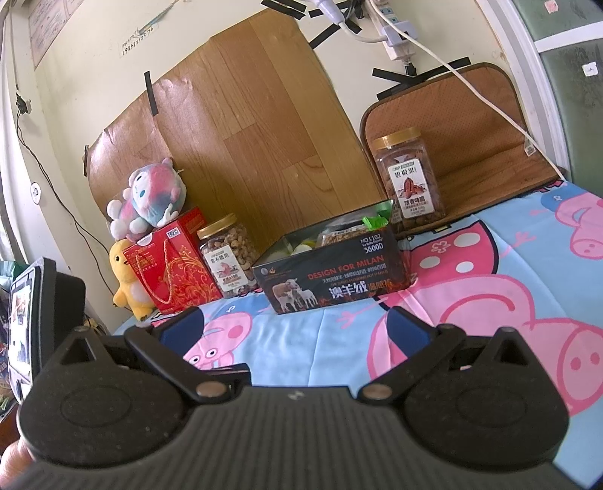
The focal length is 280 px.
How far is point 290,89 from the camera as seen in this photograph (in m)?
0.507

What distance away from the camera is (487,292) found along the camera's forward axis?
0.751 feet

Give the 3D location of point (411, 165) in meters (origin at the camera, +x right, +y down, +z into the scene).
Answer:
(0.189, -0.122, 0.414)

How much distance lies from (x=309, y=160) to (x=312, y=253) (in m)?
0.289

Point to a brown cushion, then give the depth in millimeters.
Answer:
[482,158], 460 millimeters

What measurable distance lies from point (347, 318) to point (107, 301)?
0.852 m

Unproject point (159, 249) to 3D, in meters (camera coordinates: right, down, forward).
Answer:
(-0.289, 0.017, 0.556)

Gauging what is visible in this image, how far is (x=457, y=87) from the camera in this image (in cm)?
41.8

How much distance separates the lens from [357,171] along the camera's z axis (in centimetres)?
55.1

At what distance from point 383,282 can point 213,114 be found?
1.621 feet

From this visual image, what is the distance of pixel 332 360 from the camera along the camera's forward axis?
261mm

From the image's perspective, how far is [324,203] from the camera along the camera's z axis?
592mm

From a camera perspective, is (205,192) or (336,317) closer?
(336,317)

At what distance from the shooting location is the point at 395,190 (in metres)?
0.444

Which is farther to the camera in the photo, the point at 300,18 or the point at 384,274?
the point at 300,18

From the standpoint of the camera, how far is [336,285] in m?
0.343

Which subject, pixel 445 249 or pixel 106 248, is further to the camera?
pixel 106 248

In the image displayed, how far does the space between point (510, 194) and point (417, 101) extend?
24.5 centimetres
